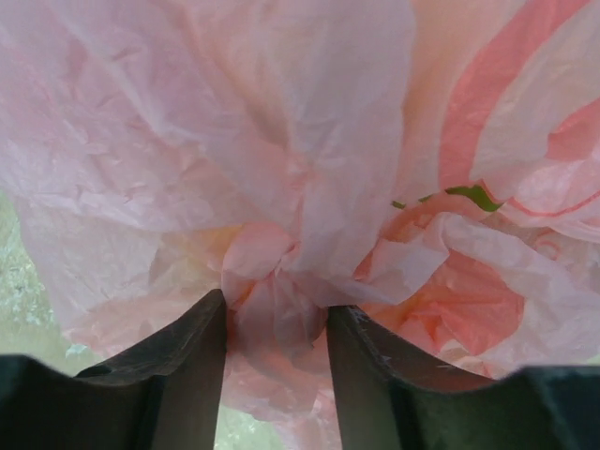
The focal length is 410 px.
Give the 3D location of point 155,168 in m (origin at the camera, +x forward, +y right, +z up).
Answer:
(0.122, -0.044, 0.017)

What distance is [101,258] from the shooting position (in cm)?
14.0

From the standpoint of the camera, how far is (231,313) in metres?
0.129

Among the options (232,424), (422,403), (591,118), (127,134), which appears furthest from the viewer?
(232,424)

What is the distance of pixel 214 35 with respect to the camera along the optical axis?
11.2 centimetres

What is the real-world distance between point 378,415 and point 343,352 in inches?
1.44

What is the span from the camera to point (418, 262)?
12.7 cm

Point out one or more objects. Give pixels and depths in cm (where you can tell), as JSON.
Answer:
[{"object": "film", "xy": [275, 314]}, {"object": "bag", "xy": [187, 141], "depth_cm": 11.4}]

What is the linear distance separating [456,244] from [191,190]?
89 mm

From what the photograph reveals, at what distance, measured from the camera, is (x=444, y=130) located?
0.434ft

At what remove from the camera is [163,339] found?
90 millimetres

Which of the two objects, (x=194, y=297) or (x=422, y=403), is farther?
(x=194, y=297)

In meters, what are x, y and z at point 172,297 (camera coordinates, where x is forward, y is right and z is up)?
(0.142, -0.045, -0.026)

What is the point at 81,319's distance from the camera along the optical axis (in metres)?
0.148

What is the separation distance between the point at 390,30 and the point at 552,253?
11.9 cm

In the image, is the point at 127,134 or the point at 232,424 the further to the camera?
the point at 232,424

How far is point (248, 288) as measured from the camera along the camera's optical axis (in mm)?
125

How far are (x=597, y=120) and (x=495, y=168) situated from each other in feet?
0.123
